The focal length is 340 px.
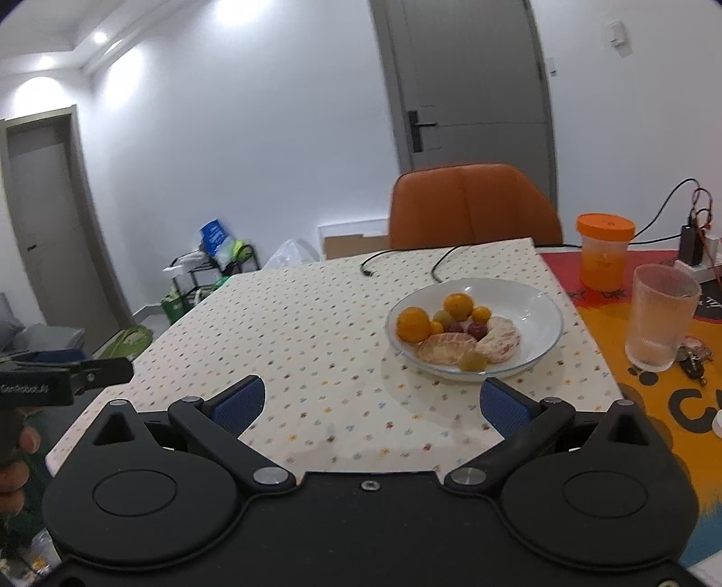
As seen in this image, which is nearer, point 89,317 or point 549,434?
point 549,434

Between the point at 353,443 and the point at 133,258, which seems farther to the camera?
the point at 133,258

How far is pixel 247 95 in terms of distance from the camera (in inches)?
65.68

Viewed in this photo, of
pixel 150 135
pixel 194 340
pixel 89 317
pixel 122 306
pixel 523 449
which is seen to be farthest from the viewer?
pixel 122 306

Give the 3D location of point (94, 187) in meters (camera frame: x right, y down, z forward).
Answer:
(-2.291, -0.928, 1.979)

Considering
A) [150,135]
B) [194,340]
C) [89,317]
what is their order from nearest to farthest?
[194,340], [150,135], [89,317]

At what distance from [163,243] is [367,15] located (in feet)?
6.998

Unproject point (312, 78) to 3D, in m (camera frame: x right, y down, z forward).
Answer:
(-0.329, -1.240, 1.589)

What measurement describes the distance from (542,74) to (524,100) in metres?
0.207

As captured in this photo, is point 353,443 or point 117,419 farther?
point 353,443

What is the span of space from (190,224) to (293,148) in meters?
0.963

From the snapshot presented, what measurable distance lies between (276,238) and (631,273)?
194.6 centimetres

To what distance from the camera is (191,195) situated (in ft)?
6.627

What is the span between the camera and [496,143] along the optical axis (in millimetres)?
1591

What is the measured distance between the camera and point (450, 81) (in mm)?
1481

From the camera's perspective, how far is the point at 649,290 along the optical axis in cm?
24.9

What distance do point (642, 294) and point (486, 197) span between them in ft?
2.049

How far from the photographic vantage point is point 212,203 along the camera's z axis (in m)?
2.025

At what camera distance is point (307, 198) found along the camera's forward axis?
6.314 feet

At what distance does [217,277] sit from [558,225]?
2.064m

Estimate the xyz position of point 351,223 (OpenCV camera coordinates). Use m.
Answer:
(-0.111, -0.440, 1.927)

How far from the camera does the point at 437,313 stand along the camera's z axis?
0.420 metres

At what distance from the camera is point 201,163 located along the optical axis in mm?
1908
